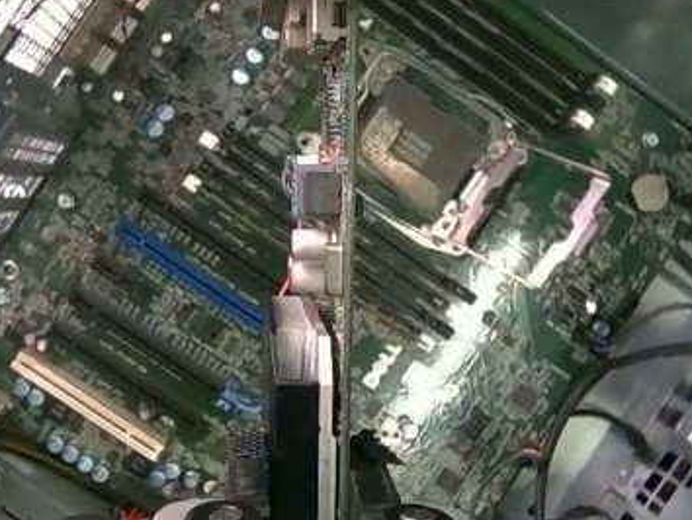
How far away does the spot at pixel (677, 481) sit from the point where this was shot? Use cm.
41.2 centimetres
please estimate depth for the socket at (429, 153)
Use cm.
39.3 centimetres
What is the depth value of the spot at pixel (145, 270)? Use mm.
382 millimetres
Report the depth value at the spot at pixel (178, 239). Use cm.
38.2 centimetres
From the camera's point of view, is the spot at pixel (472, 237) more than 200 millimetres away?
yes
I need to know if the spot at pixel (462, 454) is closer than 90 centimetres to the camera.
yes
